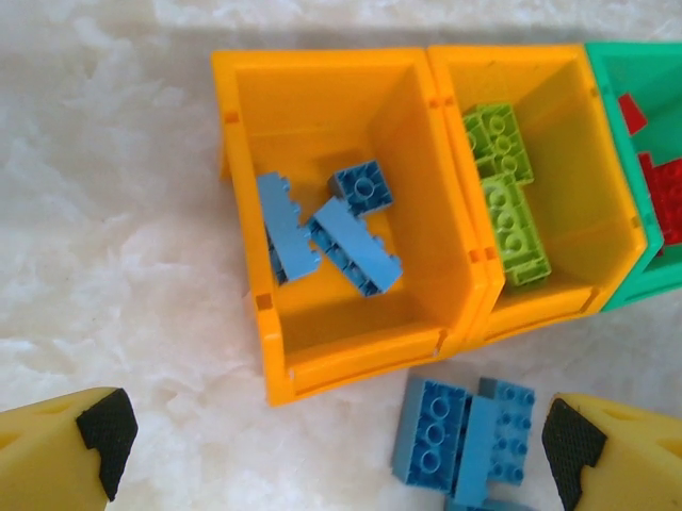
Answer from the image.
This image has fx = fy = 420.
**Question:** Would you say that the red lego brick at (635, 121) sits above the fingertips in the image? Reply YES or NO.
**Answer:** YES.

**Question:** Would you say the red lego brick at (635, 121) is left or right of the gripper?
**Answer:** right

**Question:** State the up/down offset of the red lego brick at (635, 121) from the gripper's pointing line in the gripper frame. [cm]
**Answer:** 2.4 up

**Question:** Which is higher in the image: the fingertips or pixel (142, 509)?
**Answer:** The fingertips.

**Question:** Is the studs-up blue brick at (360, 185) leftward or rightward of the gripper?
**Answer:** right

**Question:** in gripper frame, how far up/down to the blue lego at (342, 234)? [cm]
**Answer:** 2.5 down

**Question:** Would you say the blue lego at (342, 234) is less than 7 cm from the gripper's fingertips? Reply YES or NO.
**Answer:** NO.

